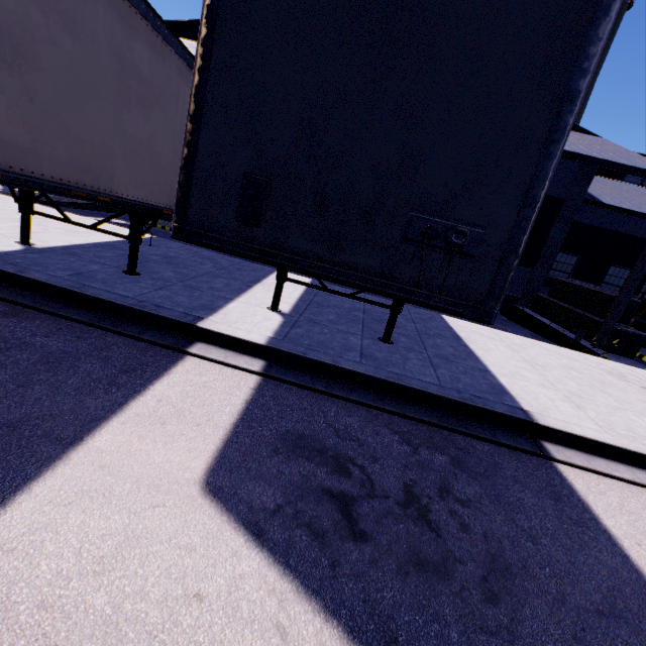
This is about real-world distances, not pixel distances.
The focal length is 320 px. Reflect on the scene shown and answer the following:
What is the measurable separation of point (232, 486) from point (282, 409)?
3.98 feet

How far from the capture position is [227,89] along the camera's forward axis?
2275 mm

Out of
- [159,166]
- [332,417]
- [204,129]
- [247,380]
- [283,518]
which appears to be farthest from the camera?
[159,166]

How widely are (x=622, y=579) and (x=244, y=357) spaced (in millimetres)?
4431

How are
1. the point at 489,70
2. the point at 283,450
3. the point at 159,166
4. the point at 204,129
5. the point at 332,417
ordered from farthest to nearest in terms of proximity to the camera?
the point at 159,166 → the point at 332,417 → the point at 283,450 → the point at 204,129 → the point at 489,70

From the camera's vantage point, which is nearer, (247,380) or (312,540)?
(312,540)

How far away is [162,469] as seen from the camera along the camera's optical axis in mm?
2650

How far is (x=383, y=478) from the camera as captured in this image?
3.16 metres

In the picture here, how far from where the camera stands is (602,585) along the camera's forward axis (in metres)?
2.64

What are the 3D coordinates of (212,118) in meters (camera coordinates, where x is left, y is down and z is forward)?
(0.80, -1.47, 2.33)

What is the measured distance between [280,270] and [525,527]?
4.92m

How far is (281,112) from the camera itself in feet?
7.44

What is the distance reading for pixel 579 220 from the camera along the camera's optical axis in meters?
21.0

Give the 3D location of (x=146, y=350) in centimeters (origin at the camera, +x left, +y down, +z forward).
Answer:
(233, 37, 428)

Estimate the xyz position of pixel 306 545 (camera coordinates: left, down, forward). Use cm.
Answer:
(12, 162, 236)

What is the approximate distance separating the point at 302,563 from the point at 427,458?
75.2 inches

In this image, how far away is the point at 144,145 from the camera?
17.3 feet

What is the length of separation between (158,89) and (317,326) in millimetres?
4686

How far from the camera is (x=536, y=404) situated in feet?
16.7

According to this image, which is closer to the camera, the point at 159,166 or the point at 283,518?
the point at 283,518

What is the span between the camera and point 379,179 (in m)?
2.29

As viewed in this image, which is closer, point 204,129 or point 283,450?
point 204,129

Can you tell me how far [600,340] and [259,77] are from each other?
42.3 ft
